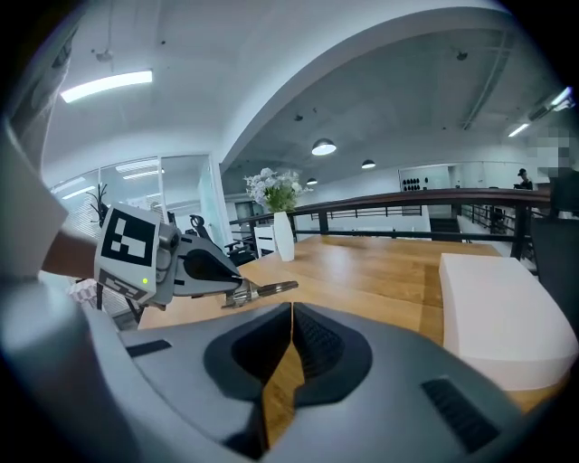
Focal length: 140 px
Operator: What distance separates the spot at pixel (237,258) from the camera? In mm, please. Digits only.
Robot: 1648
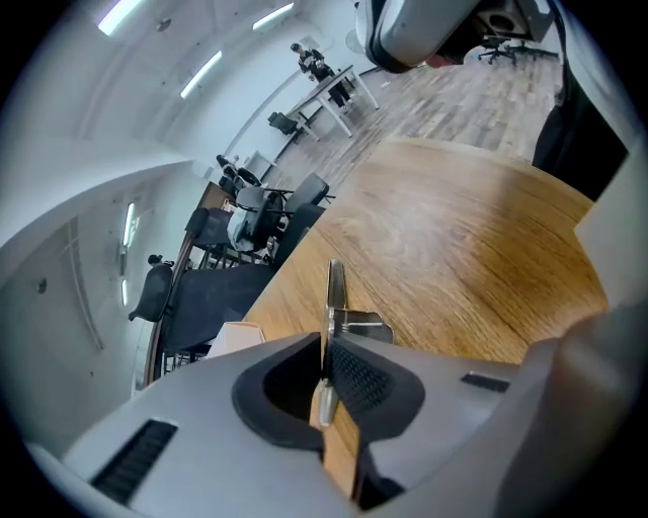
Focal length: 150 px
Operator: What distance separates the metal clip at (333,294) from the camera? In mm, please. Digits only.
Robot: 147
